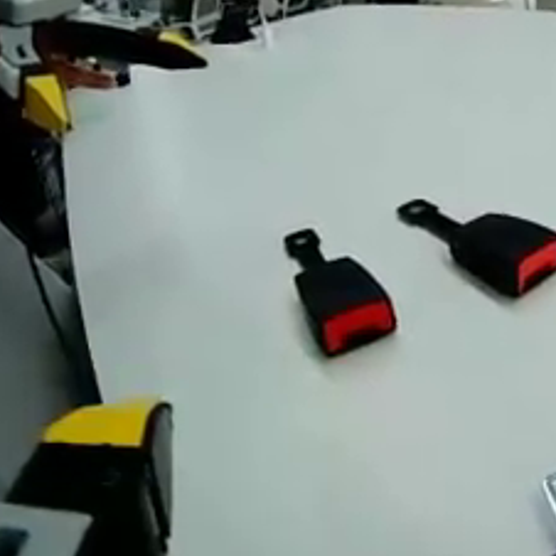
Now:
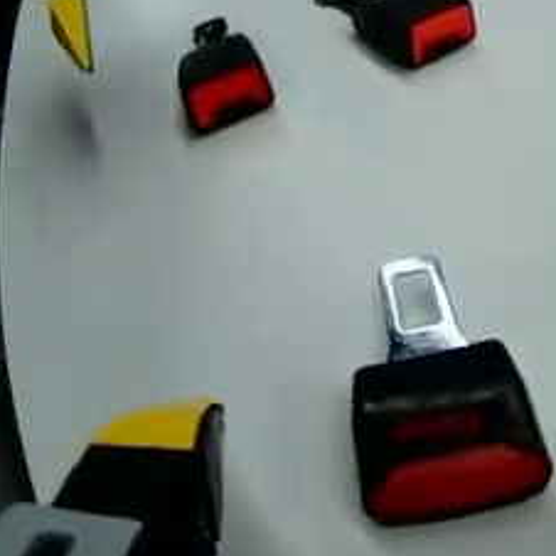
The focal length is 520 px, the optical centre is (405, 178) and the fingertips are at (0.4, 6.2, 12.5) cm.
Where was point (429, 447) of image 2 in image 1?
out of view
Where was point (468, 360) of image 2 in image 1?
out of view
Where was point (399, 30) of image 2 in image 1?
[505, 265]
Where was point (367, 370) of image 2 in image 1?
out of view
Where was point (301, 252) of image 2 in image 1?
[463, 471]
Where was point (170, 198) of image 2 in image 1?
[319, 420]
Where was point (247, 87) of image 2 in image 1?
[375, 318]
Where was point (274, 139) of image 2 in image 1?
[404, 365]
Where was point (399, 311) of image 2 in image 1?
out of view
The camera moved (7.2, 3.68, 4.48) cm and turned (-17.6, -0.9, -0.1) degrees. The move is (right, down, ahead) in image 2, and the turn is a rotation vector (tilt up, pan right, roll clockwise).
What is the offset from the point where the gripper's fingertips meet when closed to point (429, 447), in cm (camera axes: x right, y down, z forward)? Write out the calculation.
Same point in image 1: out of view, so can't triangulate
Estimated depth: about 11.6 cm
Right of the camera: about 0.6 cm
Down from the camera: about 6.6 cm
From the fingertips = (right, down, depth) - fingertips = (0.6, 6.6, 11.6) - (0.4, 6.2, 12.5) = (0.2, 0.4, -0.9) cm
Between the fingers? yes
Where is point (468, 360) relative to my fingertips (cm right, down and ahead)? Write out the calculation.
Same point in image 1: out of view, so can't triangulate
Estimated depth: about 13.5 cm
Right of the camera: about 1.7 cm
Down from the camera: about 5.0 cm
From the fingertips = (right, down, depth) - fingertips = (1.7, 5.0, 13.5) - (0.4, 6.2, 12.5) = (1.3, -1.2, 1.0) cm
Between the fingers? maybe
